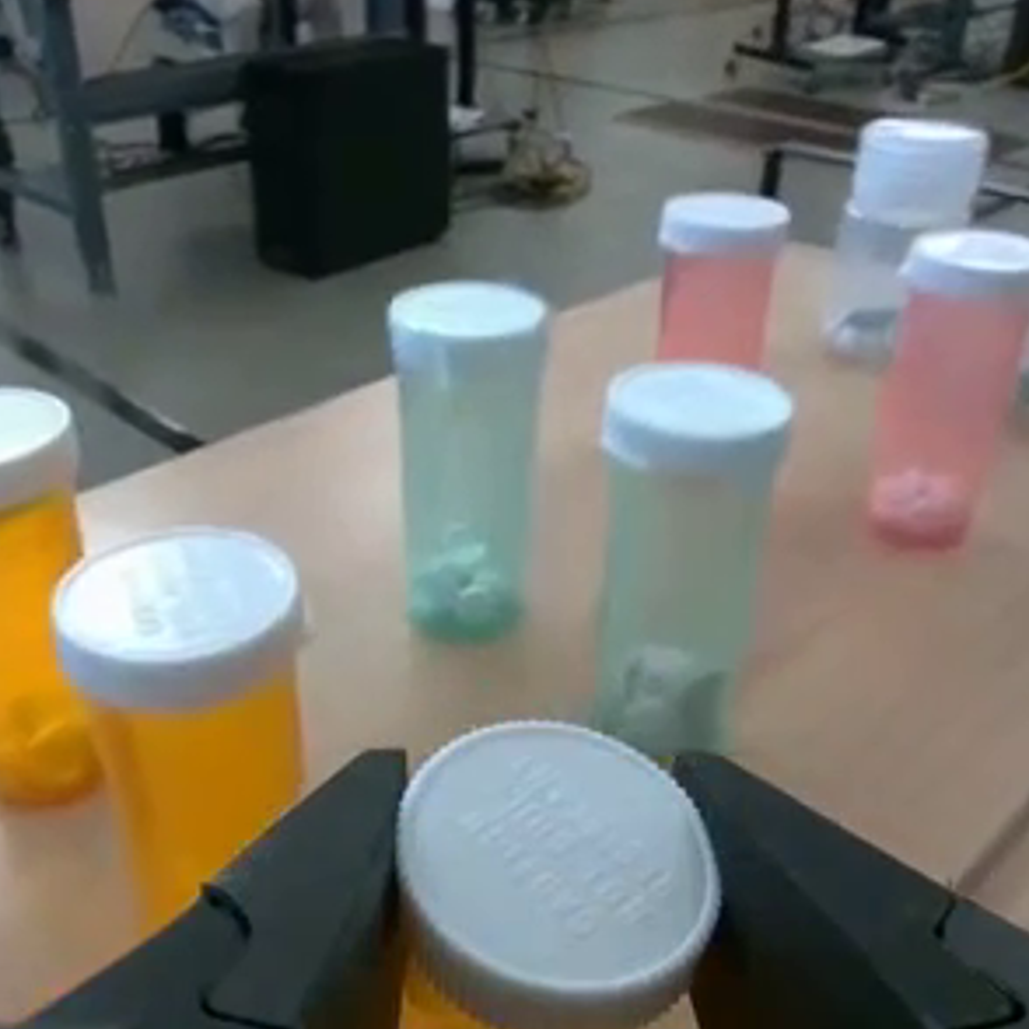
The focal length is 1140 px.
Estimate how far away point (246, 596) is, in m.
0.12
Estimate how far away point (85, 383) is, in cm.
264.9
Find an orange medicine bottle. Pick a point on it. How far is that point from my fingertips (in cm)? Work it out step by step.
Where the fingertips would meet: at (560, 809), depth ~ 11.0 cm
Orange medicine bottle: at (554, 852), depth ~ 9.1 cm
Forward = object depth - fingertip depth = 9.1 - 11.0 = -1.9 cm
Right of the fingertips ~ -0.2 cm
Down from the fingertips ~ 0.0 cm
Distance = sqrt(forward**2 + right**2 + down**2) = sqrt((-1.9)**2 + (-0.2)**2 + 0.0**2) = 1.9 cm
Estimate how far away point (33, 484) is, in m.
0.15
